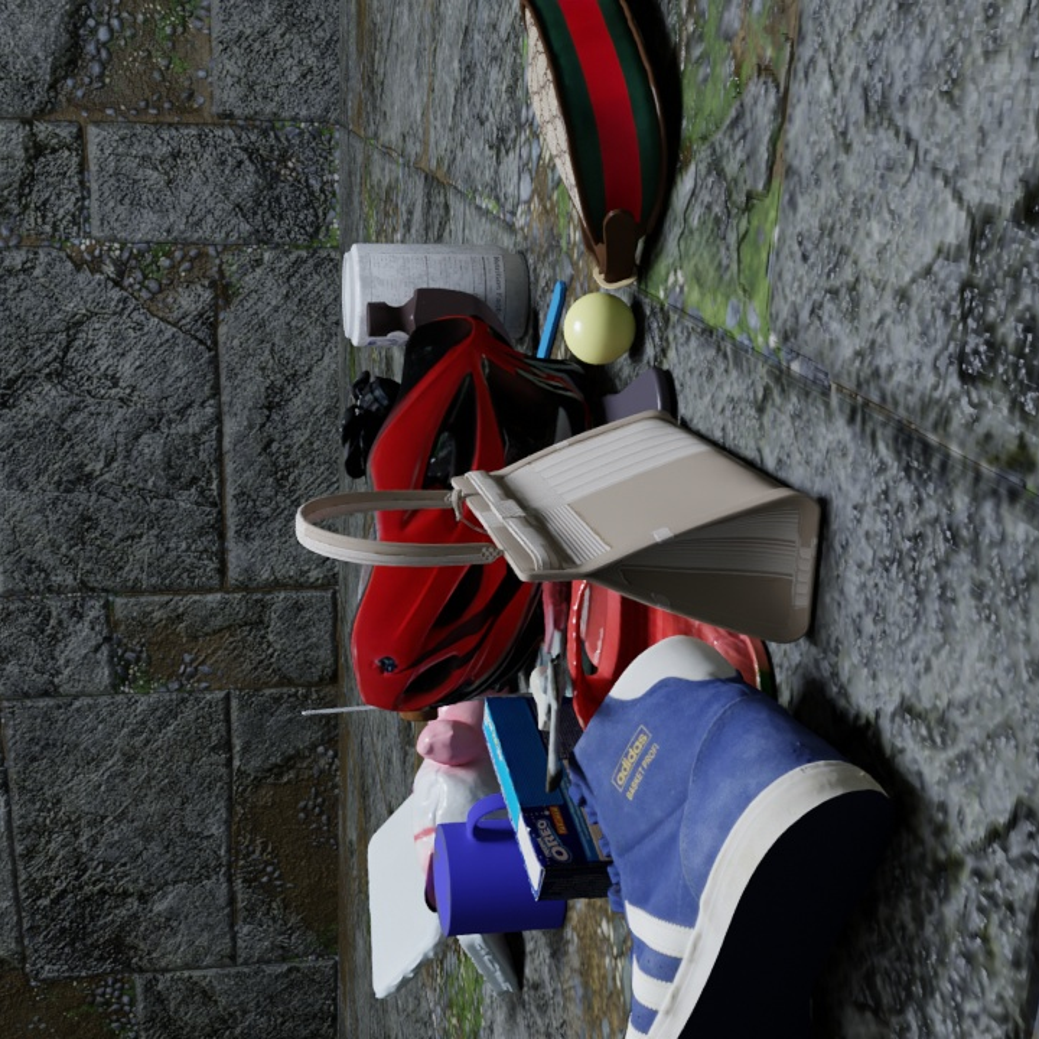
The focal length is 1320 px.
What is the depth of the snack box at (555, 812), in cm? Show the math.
Opposite edges: (510, 695), (578, 898)
Actual span across the view ~ 11.9 cm
Span in the image = sqrt((578 - 510)**2 + (898 - 695)**2) = 214 px
Distance = focal length * actual span / span in the image = 1320 * 11.9 / 214 = 73.4 cm
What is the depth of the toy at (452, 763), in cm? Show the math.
Opposite edges: (427, 723), (431, 906)
Actual span across the view ~ 14.9 cm
Span in the image = sqrt((431 - 427)**2 + (906 - 723)**2) = 183 px
Distance = focal length * actual span / span in the image = 1320 * 14.9 / 183 = 107.5 cm
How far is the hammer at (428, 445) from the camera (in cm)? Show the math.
Opposite edges: (422, 289), (428, 718)
Actual span across the view ~ 32.1 cm
Span in the image = sqrt((428 - 422)**2 + (718 - 289)**2) = 429 px
Distance = focal length * actual span / span in the image = 1320 * 32.1 / 429 = 98.8 cm
